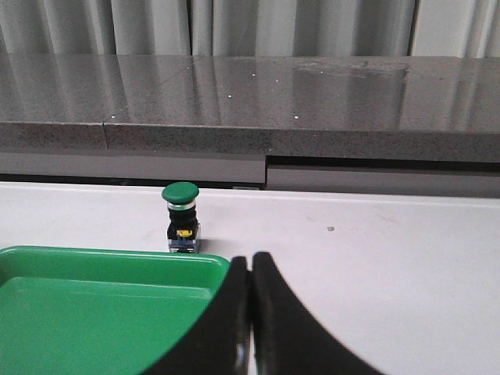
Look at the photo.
Operator: Does pushing the gripper 11 centimeters ahead make its fingertips undershoot the green button?
Robot: yep
Operator: left or right: gripper position relative to the green tray at pixel (83, 312) in the image?
Robot: right
Operator: On which side of the green button do the gripper's jaws appear in the photo, left or right?
Robot: right
Operator: vertically in the picture, does the green button go down or up to reach the green tray at pixel (83, 312)?
Robot: down
